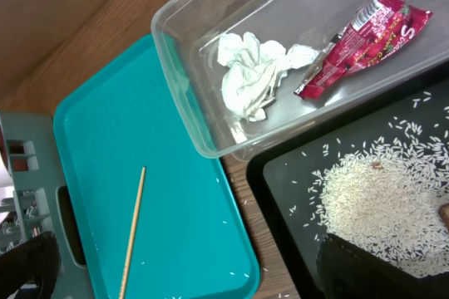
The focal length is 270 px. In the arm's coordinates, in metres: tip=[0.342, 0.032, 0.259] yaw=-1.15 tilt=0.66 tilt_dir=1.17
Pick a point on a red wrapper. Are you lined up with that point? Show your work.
Red wrapper: at (387, 22)
Where the gripper would land, going straight down: (290, 183)
Error right in the image ~ 0.098 m
Error up in the image ~ 0.171 m
Image right, in the arm's axes = (cos(yaw), sin(yaw)) = (cos(-1.15), sin(-1.15)) = (0.408, -0.913)
Image up, in the arm's axes = (-sin(yaw), cos(yaw)) = (0.913, 0.408)
Move = error right * image right + error up * image up = 0.098 * (0.408, -0.913) + 0.171 * (0.913, 0.408) = (0.196, -0.020) m
New position = tip + move = (0.342, 0.032) + (0.196, -0.020) = (0.538, 0.012) m
Length of the move = sqrt(0.196**2 + (-0.020)**2) = 0.197 m
Lined up (within 0.02 m)? 0.197 >= 0.02, so no
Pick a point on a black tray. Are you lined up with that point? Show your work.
Black tray: at (358, 125)
Where the gripper would land, going straight down: (290, 183)
Error right in the image ~ 0.073 m
Error up in the image ~ 0.068 m
Image right, in the arm's axes = (cos(yaw), sin(yaw)) = (cos(-1.15), sin(-1.15)) = (0.408, -0.913)
Image up, in the arm's axes = (-sin(yaw), cos(yaw)) = (0.913, 0.408)
Move = error right * image right + error up * image up = 0.073 * (0.408, -0.913) + 0.068 * (0.913, 0.408) = (0.092, -0.039) m
New position = tip + move = (0.342, 0.032) + (0.092, -0.039) = (0.434, -0.007) m
Length of the move = sqrt(0.092**2 + (-0.039)**2) = 0.100 m
Lined up (within 0.02 m)? 0.100 >= 0.02, so no
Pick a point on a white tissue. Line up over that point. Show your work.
White tissue: at (259, 62)
Where the gripper would land, going straight down: (290, 183)
Error right in the image ~ -0.032 m
Error up in the image ~ 0.149 m
Image right, in the arm's axes = (cos(yaw), sin(yaw)) = (cos(-1.15), sin(-1.15)) = (0.408, -0.913)
Image up, in the arm's axes = (-sin(yaw), cos(yaw)) = (0.913, 0.408)
Move = error right * image right + error up * image up = -0.032 * (0.408, -0.913) + 0.149 * (0.913, 0.408) = (0.123, 0.090) m
New position = tip + move = (0.342, 0.032) + (0.123, 0.090) = (0.465, 0.122) m
Length of the move = sqrt(0.123**2 + 0.090**2) = 0.152 m
Lined up before moving (within 0.02 m)? 0.152 >= 0.02, so no
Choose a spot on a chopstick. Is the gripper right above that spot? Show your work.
Chopstick: at (142, 178)
Where the gripper would land, going straight down: (290, 183)
Error right in the image ~ -0.225 m
Error up in the image ~ -0.002 m
Image right, in the arm's axes = (cos(yaw), sin(yaw)) = (cos(-1.15), sin(-1.15)) = (0.408, -0.913)
Image up, in the arm's axes = (-sin(yaw), cos(yaw)) = (0.913, 0.408)
Move = error right * image right + error up * image up = -0.225 * (0.408, -0.913) + (-0.002) * (0.913, 0.408) = (-0.094, 0.205) m
New position = tip + move = (0.342, 0.032) + (-0.094, 0.205) = (0.248, 0.237) m
Length of the move = sqrt((-0.094)**2 + 0.205**2) = 0.226 m
Lined up (within 0.02 m)? 0.226 >= 0.02, so no
